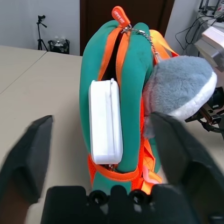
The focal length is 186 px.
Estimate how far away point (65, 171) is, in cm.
34.5
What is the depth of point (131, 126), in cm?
19.8
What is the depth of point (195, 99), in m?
0.185
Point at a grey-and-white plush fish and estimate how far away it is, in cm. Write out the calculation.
Location: (179, 86)
Edge pixels: (144, 104), (213, 69)
Apparent size = √((213 − 144)² + (104 − 69)²) = 77 px
Actual size ≈ 7.9 cm
Distance from the camera = focal length × actual size ÷ apparent size = 186 × 7.9 ÷ 77 = 19.1 cm
